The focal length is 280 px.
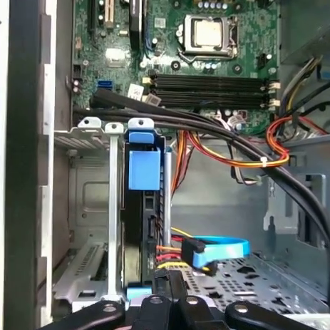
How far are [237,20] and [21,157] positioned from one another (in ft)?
0.992

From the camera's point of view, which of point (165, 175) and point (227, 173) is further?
point (227, 173)

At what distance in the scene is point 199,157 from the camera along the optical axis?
0.353 metres

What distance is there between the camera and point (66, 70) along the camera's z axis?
0.296m

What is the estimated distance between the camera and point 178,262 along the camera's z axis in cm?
19.0

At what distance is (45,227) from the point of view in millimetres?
170

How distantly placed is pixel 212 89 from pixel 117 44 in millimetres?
123

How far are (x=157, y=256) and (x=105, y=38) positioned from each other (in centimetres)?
25.9

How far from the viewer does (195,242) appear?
0.168 m

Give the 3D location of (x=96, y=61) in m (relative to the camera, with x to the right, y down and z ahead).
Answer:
(-0.079, -0.120, 0.325)

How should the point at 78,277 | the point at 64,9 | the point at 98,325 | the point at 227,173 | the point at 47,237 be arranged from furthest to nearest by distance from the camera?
the point at 227,173 → the point at 64,9 → the point at 78,277 → the point at 47,237 → the point at 98,325

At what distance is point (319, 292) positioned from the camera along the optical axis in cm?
24.9

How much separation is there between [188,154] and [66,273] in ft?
0.637

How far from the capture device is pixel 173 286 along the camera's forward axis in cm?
13.7

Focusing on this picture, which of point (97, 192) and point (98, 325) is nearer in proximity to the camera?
point (98, 325)

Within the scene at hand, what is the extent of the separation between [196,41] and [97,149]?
6.79 inches

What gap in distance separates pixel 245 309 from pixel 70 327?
64 mm

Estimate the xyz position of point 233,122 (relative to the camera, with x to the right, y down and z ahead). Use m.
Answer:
(0.078, -0.048, 0.328)

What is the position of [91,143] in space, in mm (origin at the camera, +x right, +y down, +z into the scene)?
(-69, -20, 263)

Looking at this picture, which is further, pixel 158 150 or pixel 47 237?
pixel 158 150

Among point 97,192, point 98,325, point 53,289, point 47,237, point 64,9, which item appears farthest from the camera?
point 97,192

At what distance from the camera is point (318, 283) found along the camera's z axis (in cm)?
26.5

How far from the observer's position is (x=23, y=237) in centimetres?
16.2
